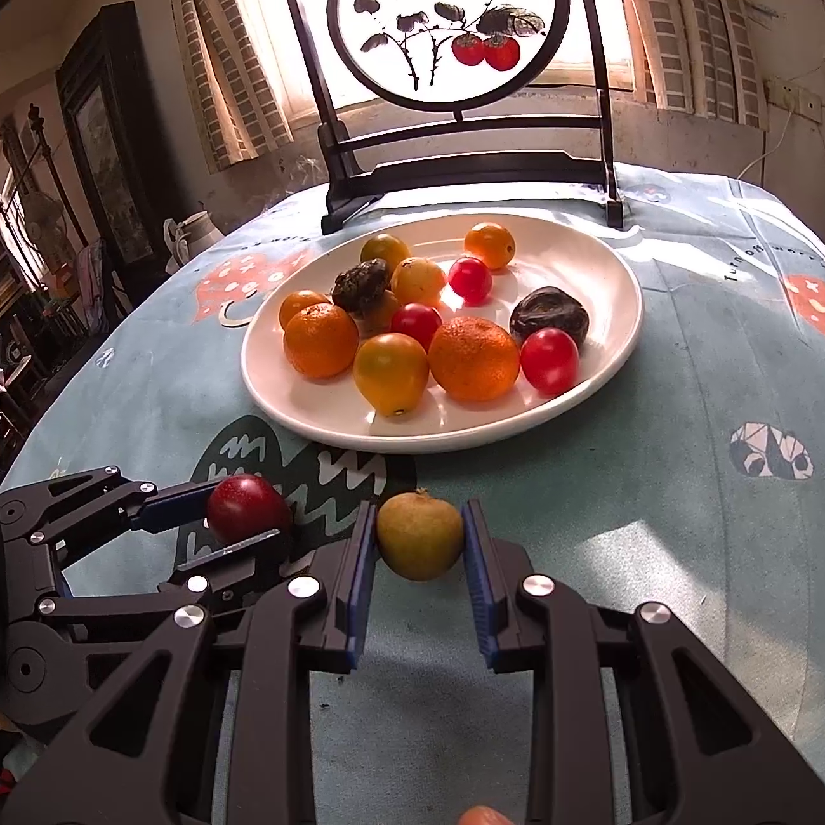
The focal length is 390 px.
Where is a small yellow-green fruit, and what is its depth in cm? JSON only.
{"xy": [421, 537], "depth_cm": 10.6}
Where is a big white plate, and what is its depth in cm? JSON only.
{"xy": [612, 280], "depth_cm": 22.0}
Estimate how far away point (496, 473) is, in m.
0.170
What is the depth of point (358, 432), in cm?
19.4
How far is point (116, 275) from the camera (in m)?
1.420
